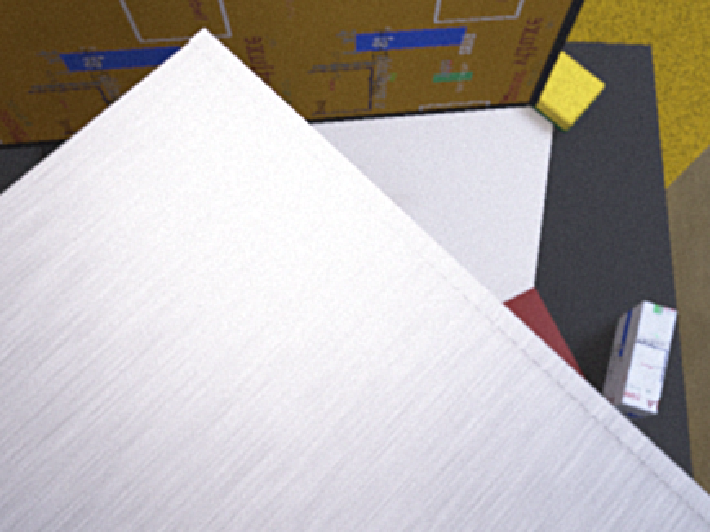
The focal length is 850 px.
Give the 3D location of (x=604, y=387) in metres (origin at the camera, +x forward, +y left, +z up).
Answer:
(0.720, -0.215, -0.105)

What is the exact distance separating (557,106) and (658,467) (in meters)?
0.553

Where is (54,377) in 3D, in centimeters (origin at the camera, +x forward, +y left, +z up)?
(27.3, 9.1, -3.4)

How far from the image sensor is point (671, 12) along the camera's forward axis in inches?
60.59

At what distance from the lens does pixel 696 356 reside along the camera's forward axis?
43.91 inches

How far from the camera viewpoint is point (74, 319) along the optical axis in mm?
277

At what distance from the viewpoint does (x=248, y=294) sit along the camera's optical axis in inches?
10.99

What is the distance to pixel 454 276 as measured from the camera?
28.0cm

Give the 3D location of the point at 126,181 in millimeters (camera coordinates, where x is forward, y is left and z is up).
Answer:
(289, 75, 28)

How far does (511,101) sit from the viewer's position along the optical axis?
2.079 ft

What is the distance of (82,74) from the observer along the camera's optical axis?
0.541 metres

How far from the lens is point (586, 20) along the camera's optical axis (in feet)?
5.031

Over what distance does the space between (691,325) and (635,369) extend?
0.532m

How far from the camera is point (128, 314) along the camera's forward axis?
0.278 metres

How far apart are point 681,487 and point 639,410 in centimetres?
41.7

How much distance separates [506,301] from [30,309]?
0.512 m
